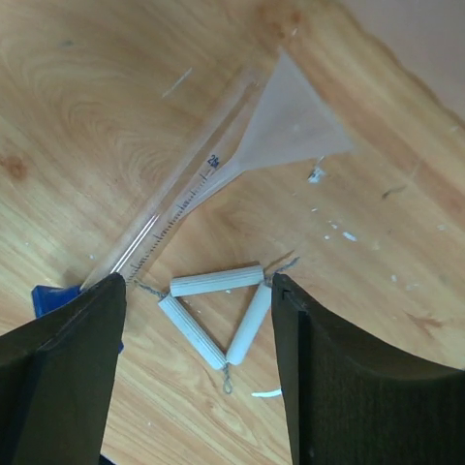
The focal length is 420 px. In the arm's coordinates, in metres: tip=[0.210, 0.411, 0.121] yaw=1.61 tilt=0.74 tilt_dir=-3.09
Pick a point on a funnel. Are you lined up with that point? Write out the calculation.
Funnel: at (294, 133)
Where the gripper would land if lowered straight down: (207, 242)
Error right in the picture ≈ 0.049 m
Error up in the picture ≈ 0.062 m
Picture right, in the arm's axes = (cos(yaw), sin(yaw)) = (cos(1.61), sin(1.61)) = (-0.039, 0.999)
Picture up, in the arm's axes = (-sin(yaw), cos(yaw)) = (-0.999, -0.039)
Move = error right × picture right + error up × picture up = 0.049 × (-0.039, 0.999) + 0.062 × (-0.999, -0.039) = (-0.064, 0.047) m
Target = tip + move = (0.210, 0.411) + (-0.064, 0.047) = (0.146, 0.458) m
Length of the move = √((-0.064)² + 0.047²) = 0.079 m
Lined up (within 0.02 m)? 0.079 ≥ 0.02, so no
